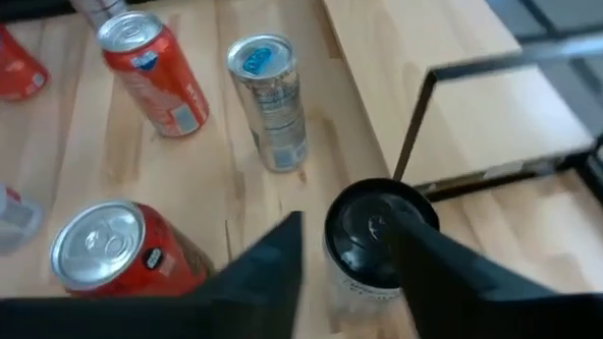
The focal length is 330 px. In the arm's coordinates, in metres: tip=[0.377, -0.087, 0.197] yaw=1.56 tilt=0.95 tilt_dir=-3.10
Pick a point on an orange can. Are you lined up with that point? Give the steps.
Orange can: pixel (144, 54)
Spot straight below the gripper: (354, 270)
Error right in the picture ≈ -0.170 m
Error up in the picture ≈ 0.194 m
Picture right, in the arm's axes = (cos(yaw), sin(yaw)) = (cos(1.56), sin(1.56)) = (0.011, 1.000)
Picture up, in the arm's axes = (-sin(yaw), cos(yaw)) = (-1.000, 0.011)
Move = error right · picture right + error up · picture up = -0.170 · (0.011, 1.000) + 0.194 · (-1.000, 0.011) = (-0.196, -0.168) m
Goal = tip + move = (0.377, -0.087) + (-0.196, -0.168) = (0.181, -0.255) m
Distance to move = √((-0.196)² + (-0.168)²) = 0.258 m
Lined up (within 0.02 m)? 0.258 ≥ 0.02, so no
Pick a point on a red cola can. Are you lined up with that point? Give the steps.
Red cola can: pixel (123, 255)
Spot straight below the gripper: (354, 270)
Error right in the picture ≈ -0.129 m
Error up in the picture ≈ 0.019 m
Picture right, in the arm's axes = (cos(yaw), sin(yaw)) = (cos(1.56), sin(1.56)) = (0.011, 1.000)
Picture up, in the arm's axes = (-sin(yaw), cos(yaw)) = (-1.000, 0.011)
Move = error right · picture right + error up · picture up = -0.129 · (0.011, 1.000) + 0.019 · (-1.000, 0.011) = (-0.020, -0.129) m
Goal = tip + move = (0.377, -0.087) + (-0.020, -0.129) = (0.357, -0.216) m
Distance to move = √((-0.020)² + (-0.129)²) = 0.131 m
Lined up (within 0.02 m)? 0.131 ≥ 0.02, so no
